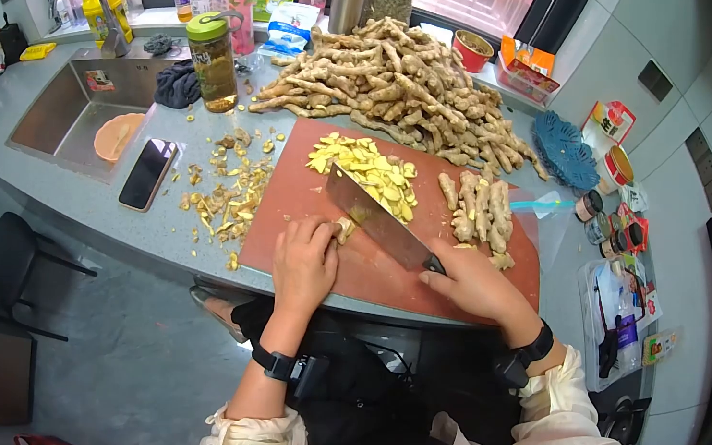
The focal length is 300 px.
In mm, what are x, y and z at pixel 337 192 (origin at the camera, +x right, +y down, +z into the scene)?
(-27, -43, 427)

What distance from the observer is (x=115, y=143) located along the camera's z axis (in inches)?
24.50

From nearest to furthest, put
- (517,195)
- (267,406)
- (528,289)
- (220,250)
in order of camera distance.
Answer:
1. (267,406)
2. (220,250)
3. (528,289)
4. (517,195)

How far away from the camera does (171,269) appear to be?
1079 millimetres

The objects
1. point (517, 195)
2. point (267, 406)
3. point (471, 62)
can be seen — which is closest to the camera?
point (267, 406)

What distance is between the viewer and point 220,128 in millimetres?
505

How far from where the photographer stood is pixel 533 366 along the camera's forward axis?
0.305 m

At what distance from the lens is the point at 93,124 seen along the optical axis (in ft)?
2.249

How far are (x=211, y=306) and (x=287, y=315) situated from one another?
61.6cm

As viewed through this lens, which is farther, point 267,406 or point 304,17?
point 304,17

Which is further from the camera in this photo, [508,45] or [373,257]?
[508,45]

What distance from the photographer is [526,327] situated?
0.302m

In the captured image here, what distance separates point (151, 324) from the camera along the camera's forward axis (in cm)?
100.0

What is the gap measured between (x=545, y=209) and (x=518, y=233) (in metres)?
0.128

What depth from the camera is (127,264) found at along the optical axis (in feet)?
3.431

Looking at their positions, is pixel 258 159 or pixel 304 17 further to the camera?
pixel 304 17

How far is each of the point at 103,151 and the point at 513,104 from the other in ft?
3.939

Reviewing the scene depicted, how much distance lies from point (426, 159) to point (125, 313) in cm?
136.5

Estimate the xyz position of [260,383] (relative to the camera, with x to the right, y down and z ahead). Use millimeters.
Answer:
(-116, 212, 325)

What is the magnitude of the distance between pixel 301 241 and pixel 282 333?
0.416 feet

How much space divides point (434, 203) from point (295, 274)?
0.275 metres

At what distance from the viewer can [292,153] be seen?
49.7 centimetres

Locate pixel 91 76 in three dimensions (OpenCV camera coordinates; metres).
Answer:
(-0.885, -0.472, 0.590)
